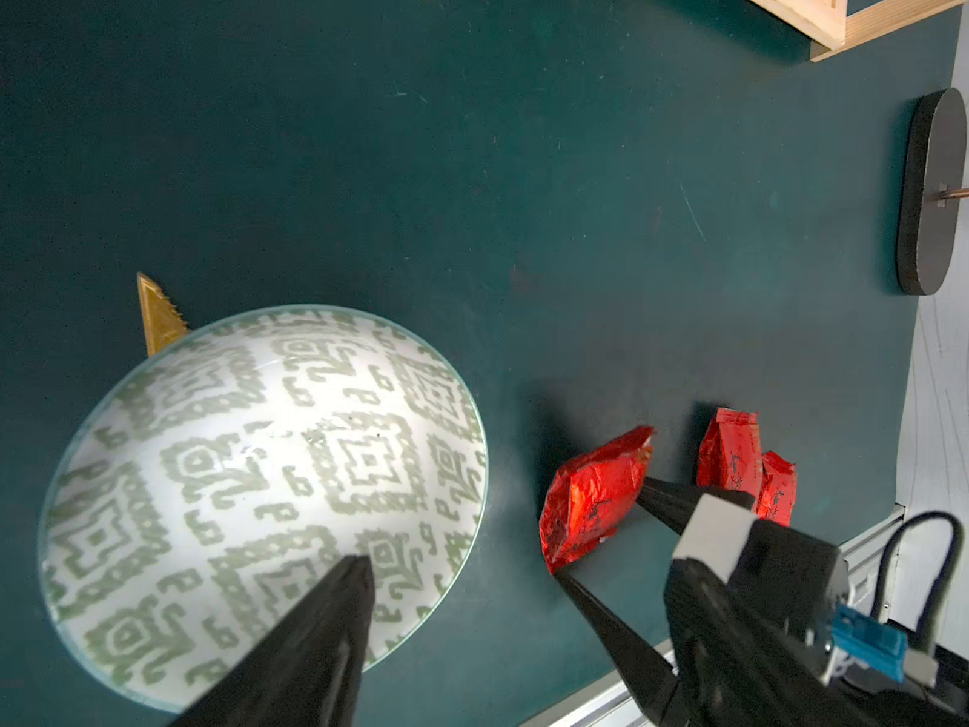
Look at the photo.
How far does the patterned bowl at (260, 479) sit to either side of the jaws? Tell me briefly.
Maybe 9.8 centimetres to the left.
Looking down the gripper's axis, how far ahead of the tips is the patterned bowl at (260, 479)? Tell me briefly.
5.4 centimetres forward.
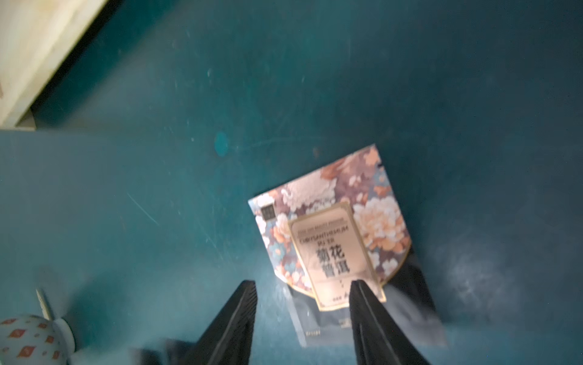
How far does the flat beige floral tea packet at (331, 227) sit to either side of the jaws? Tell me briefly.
Maybe 1.9 centimetres to the right.
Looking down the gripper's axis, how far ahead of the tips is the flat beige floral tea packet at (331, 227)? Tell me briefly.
2.7 centimetres forward.
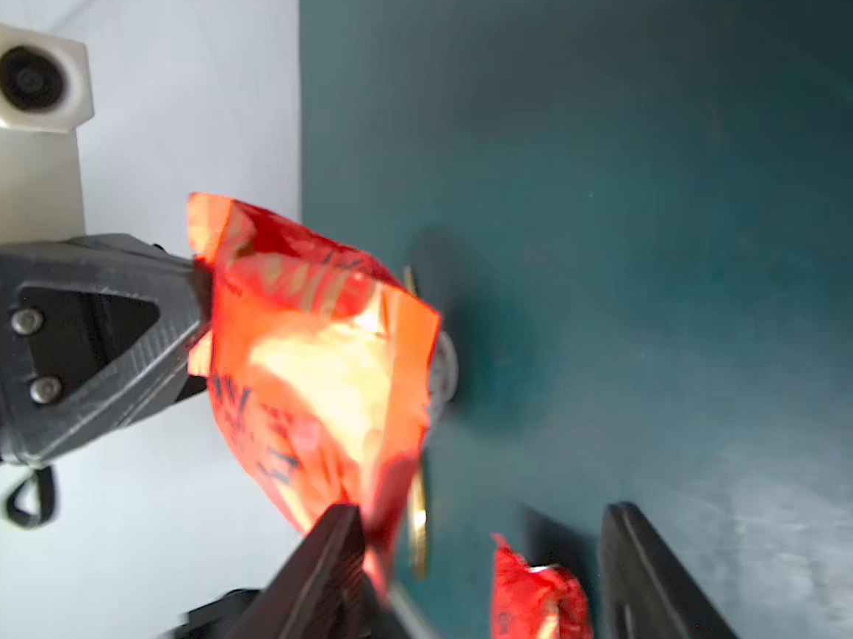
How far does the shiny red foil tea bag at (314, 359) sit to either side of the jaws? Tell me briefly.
Maybe 3.0 centimetres to the left.
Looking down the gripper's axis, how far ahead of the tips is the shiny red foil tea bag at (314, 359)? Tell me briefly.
1.8 centimetres forward.
